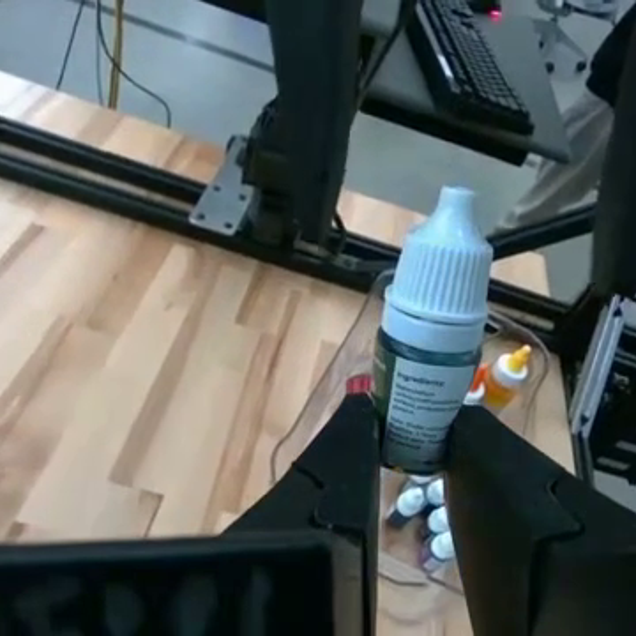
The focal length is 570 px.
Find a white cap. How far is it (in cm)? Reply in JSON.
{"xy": [431, 336], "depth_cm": 8.9}
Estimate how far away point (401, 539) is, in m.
0.459
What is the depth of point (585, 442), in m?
0.588
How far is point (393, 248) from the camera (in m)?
0.671
